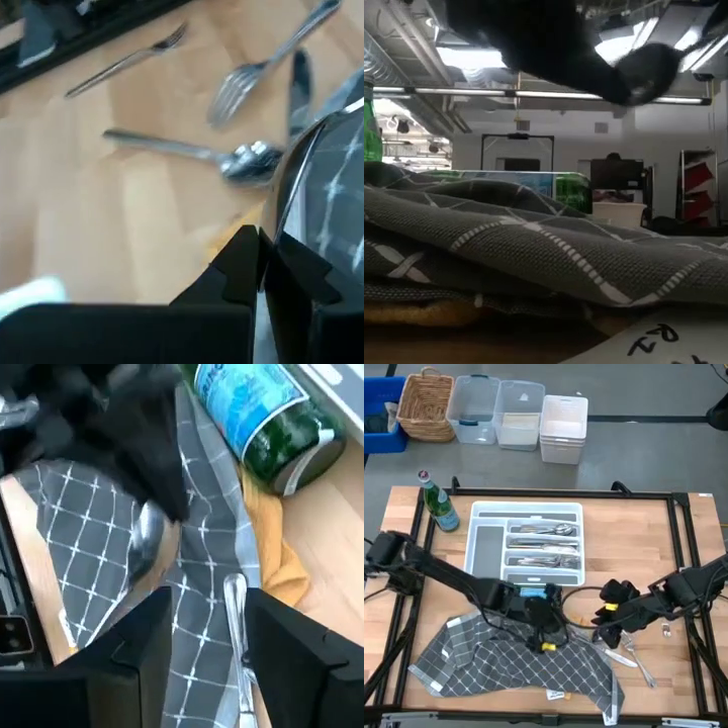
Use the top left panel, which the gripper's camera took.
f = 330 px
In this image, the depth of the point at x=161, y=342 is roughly 0.035 m.
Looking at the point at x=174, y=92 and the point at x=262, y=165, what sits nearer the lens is the point at x=262, y=165.
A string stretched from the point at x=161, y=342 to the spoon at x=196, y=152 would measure 0.269 m.
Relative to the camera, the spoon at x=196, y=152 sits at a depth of 0.300 m.
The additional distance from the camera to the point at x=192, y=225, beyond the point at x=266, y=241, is 0.174 m.
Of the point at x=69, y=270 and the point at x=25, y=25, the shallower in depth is the point at x=69, y=270.
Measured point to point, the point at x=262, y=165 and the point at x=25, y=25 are 0.444 m apart.
